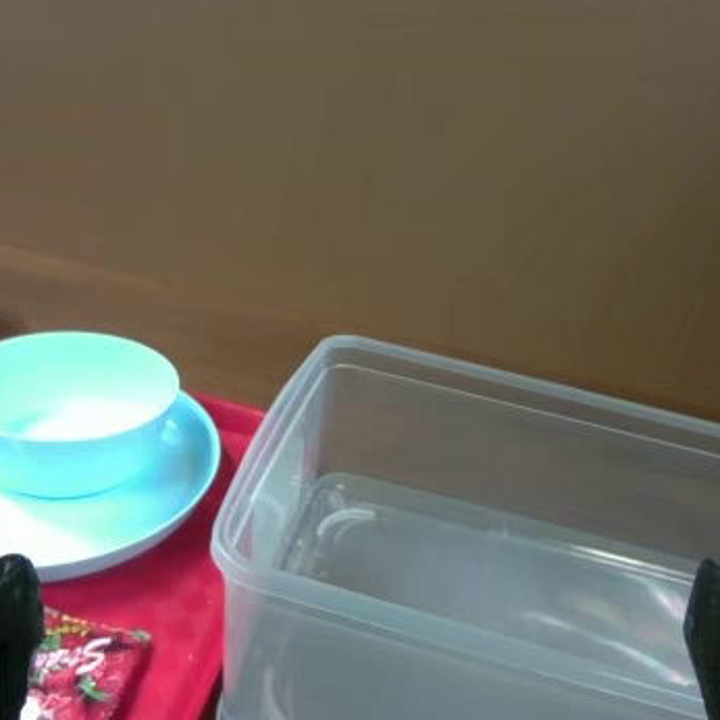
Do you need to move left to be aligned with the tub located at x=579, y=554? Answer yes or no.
No

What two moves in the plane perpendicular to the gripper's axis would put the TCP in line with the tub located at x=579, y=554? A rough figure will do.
Right 12 centimetres, then down 19 centimetres

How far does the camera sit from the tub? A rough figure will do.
38 centimetres

